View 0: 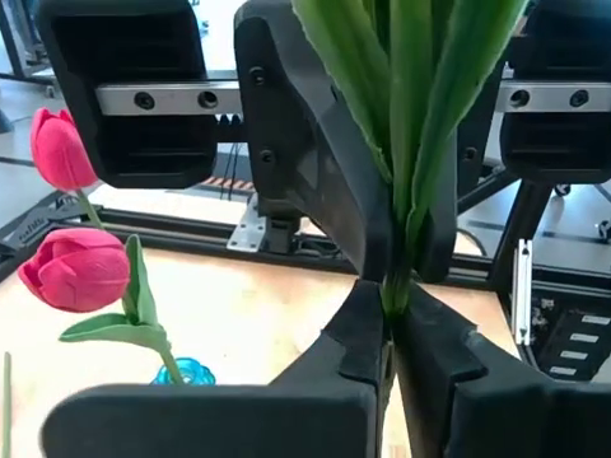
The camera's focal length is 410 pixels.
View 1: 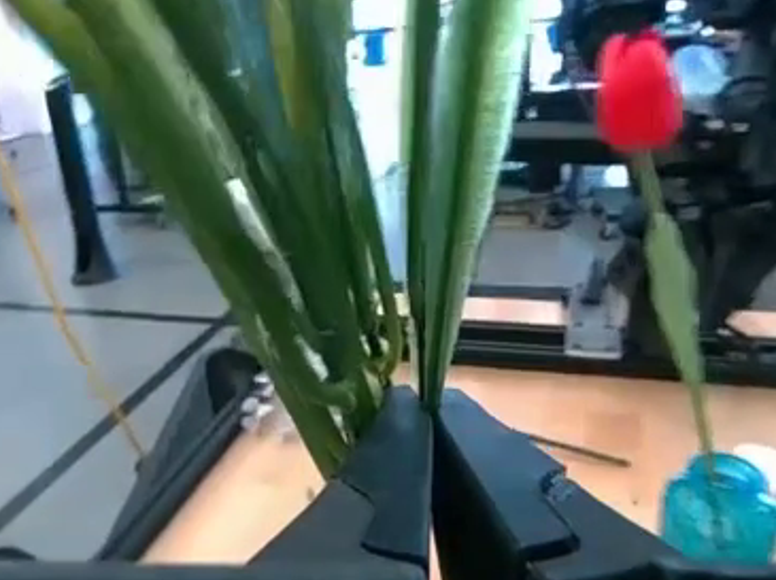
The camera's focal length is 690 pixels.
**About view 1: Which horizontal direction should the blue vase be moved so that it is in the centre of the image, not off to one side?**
left

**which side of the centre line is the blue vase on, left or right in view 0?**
left

